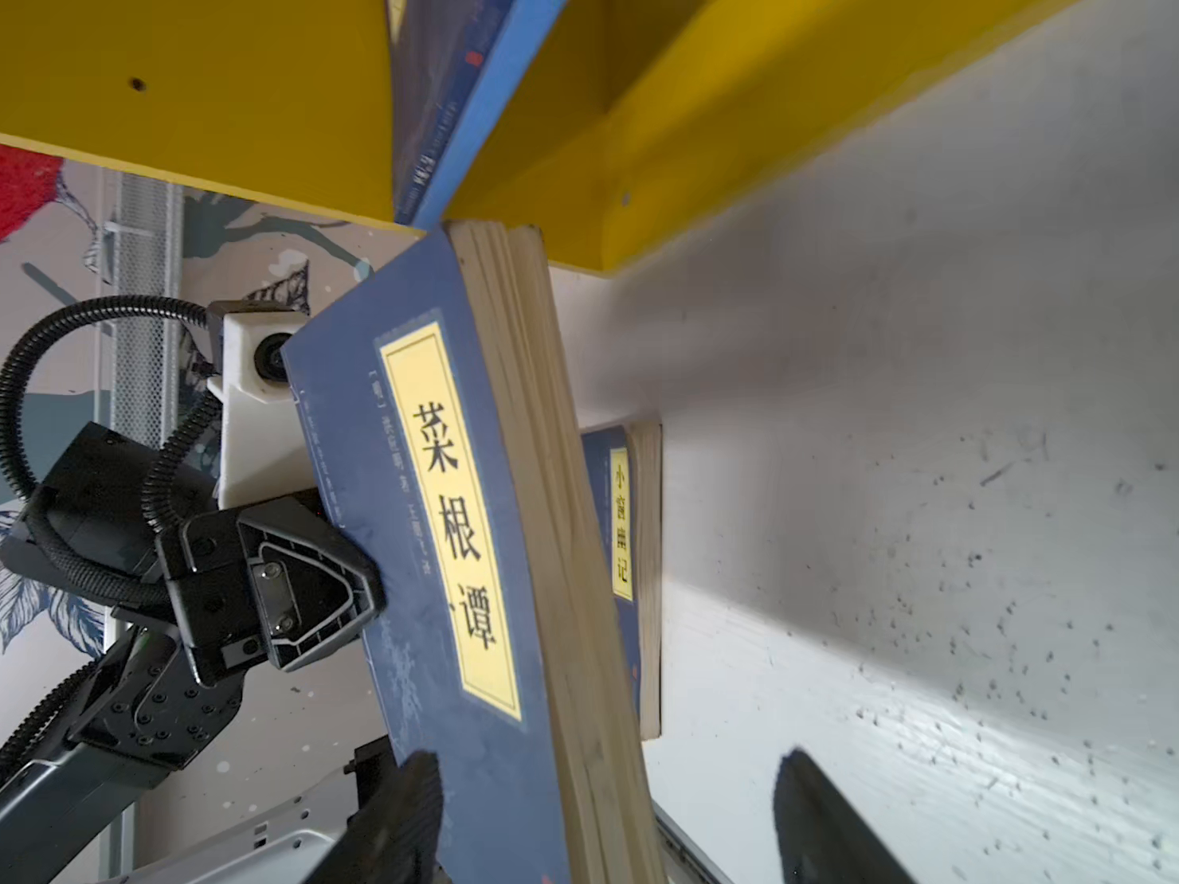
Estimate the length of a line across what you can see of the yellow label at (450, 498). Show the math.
Real size ≈ 9.2 cm
Opposite edges: (410, 333), (502, 711)
Size in the image = √((502 - 410)² + (711 - 333)²) = 389 px
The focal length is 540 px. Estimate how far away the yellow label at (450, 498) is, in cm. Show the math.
Depth = focal length × real size / size in the image = 540 × 9.2 / 389 = 12.8 cm
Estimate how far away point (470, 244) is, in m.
0.110
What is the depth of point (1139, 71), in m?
0.147
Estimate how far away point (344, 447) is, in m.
0.175
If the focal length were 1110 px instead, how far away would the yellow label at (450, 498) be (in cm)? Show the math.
Depth = focal length × real size / size in the image = 1110 × 9.2 / 389 = 26.3 cm
